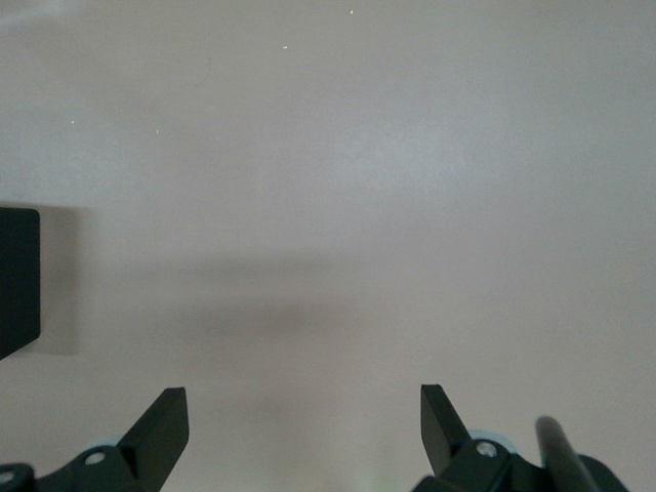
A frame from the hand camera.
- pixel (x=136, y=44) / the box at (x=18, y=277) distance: 0.407 metres
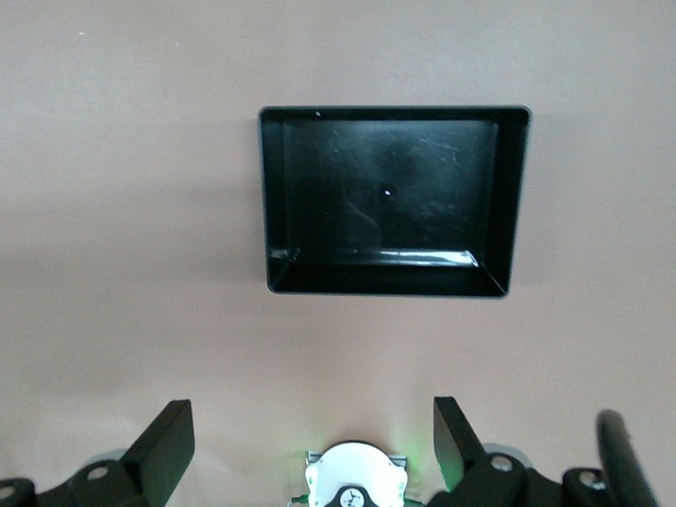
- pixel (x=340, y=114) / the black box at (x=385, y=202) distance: 0.143 metres
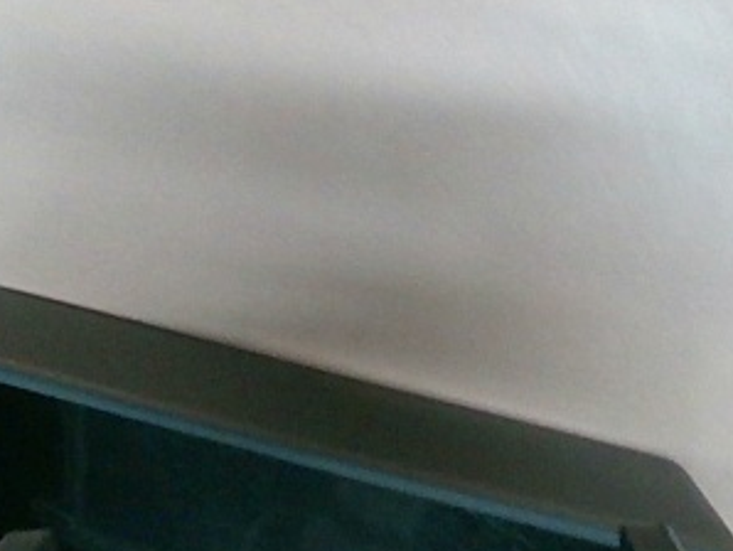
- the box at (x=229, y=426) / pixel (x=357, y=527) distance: 0.130 metres
